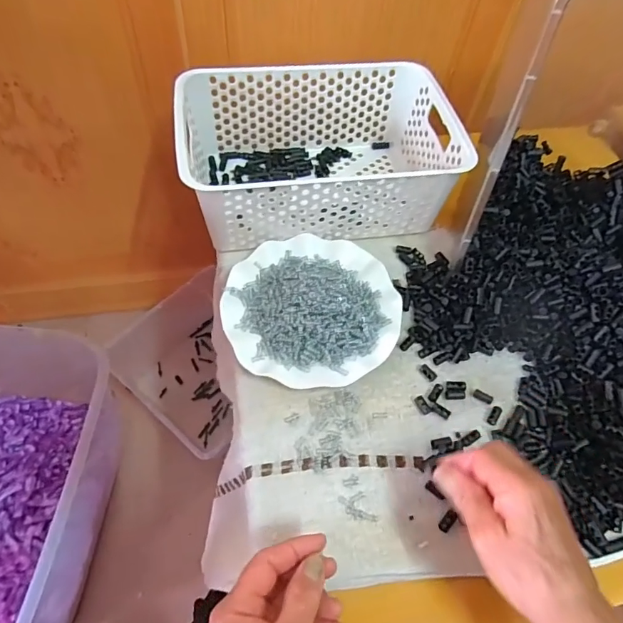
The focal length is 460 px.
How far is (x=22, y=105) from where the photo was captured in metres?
0.605

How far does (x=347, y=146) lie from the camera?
640mm

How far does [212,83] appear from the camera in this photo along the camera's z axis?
544 millimetres

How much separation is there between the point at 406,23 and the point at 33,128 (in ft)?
1.753

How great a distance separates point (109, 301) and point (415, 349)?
0.831 metres

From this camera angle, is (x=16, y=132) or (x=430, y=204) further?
(x=16, y=132)

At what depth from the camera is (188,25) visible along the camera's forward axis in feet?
1.856

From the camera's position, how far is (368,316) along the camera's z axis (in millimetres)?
461

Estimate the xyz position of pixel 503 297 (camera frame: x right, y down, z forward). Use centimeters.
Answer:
(20.3, -1.5, 48.0)

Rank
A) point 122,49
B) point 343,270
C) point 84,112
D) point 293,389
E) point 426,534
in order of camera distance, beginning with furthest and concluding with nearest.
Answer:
1. point 84,112
2. point 122,49
3. point 343,270
4. point 293,389
5. point 426,534

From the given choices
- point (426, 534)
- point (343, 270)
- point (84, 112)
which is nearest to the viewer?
point (426, 534)

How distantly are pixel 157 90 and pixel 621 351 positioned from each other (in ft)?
2.123

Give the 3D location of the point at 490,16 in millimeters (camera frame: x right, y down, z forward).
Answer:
(243, -401, 620)

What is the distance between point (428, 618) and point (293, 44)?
2.165ft

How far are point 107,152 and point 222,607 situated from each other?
0.649 meters

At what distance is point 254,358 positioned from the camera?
17.51 inches

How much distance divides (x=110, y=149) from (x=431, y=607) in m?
0.716

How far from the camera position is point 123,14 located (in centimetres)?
53.9

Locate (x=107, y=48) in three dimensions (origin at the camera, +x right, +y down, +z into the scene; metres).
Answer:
(-0.255, -0.329, 0.568)

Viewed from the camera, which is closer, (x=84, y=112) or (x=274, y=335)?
(x=274, y=335)

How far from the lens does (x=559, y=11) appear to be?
32.7cm

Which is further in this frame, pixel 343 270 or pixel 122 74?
pixel 122 74

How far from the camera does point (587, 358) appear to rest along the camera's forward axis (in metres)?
0.449
